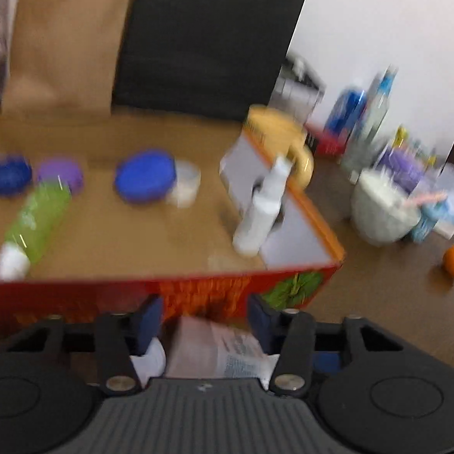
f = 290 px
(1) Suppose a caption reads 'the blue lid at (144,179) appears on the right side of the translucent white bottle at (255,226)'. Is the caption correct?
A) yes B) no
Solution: B)
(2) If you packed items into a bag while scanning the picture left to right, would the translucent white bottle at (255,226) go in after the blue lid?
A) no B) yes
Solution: B)
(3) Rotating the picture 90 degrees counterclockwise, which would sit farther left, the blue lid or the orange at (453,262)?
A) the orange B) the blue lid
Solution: B)
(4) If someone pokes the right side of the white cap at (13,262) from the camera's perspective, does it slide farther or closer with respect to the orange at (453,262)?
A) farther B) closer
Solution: A)
